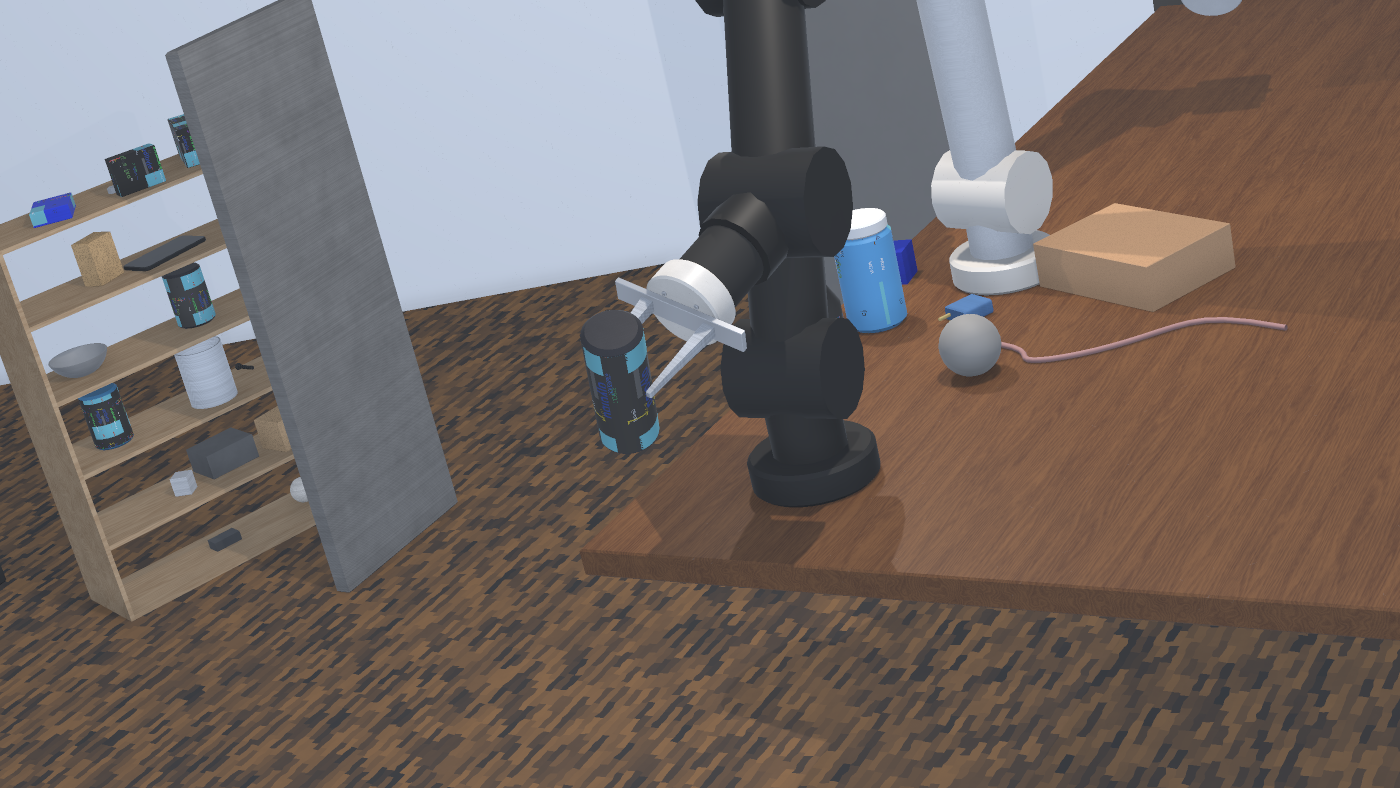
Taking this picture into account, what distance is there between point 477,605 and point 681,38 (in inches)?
69.12

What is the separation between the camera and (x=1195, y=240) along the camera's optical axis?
7.781 ft

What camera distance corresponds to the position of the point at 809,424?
2.092 metres

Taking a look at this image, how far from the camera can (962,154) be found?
2461 mm

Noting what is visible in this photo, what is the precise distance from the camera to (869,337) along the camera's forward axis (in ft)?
8.087

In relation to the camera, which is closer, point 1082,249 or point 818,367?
point 818,367

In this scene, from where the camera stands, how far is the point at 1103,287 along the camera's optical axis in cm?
240.3

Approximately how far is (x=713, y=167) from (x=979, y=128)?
22.94 inches

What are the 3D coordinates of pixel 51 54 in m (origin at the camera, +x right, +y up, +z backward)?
(-1.551, 0.812, -5.134)

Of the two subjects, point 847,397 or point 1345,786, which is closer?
point 847,397

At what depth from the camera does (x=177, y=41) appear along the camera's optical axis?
16.732 ft

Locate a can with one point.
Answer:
(620, 381)

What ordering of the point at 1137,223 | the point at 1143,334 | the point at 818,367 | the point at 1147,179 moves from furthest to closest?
1. the point at 1147,179
2. the point at 1137,223
3. the point at 1143,334
4. the point at 818,367

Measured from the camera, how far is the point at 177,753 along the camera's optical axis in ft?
11.587

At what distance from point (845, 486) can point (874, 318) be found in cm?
41.1

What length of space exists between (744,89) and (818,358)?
0.266 meters

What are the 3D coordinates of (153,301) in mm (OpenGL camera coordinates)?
(-1369, 232, -5377)

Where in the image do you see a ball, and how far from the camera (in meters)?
(969,345), 2.262 meters

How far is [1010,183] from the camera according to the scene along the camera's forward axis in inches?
96.25
